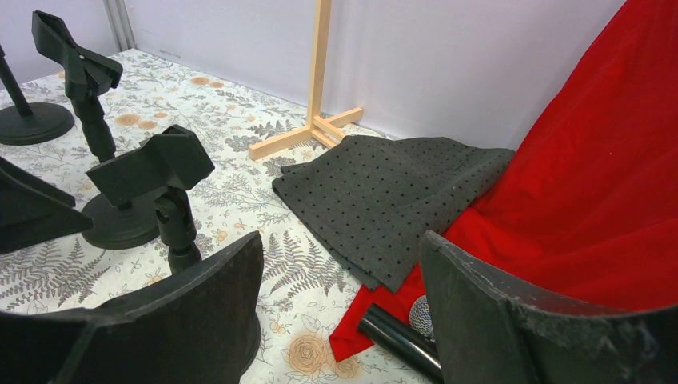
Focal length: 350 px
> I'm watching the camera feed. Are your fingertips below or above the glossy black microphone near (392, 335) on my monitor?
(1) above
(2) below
(1)
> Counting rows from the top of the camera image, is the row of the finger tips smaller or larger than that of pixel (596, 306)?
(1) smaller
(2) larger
(1)
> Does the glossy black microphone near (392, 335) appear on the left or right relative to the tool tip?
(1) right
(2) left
(1)
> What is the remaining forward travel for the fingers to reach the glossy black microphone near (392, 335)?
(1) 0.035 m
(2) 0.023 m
(1)
